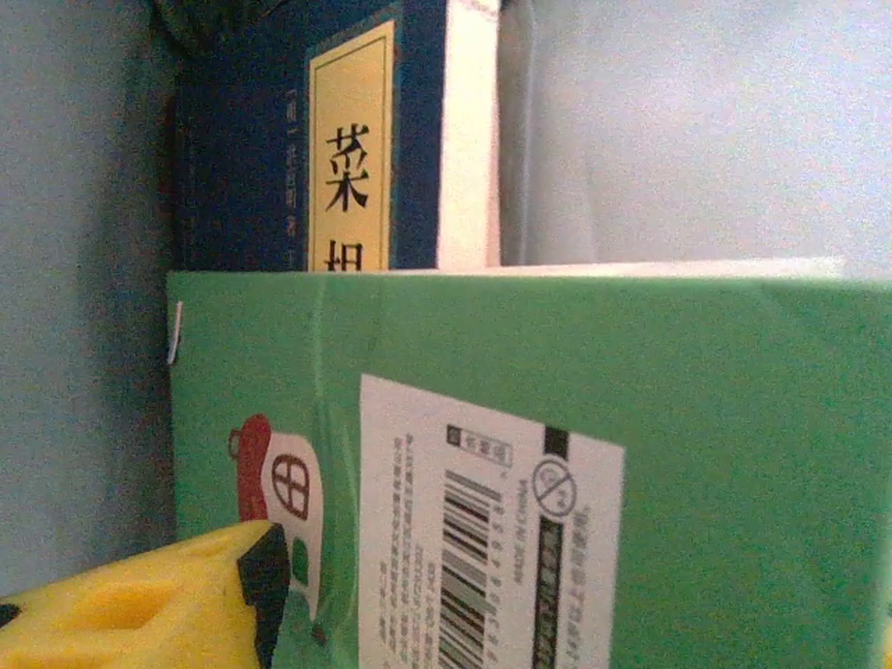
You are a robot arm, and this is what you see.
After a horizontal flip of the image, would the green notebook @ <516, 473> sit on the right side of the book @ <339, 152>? no
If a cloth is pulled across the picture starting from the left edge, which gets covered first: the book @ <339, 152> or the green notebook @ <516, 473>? the book
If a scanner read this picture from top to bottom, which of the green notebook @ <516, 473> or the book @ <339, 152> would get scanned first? the book
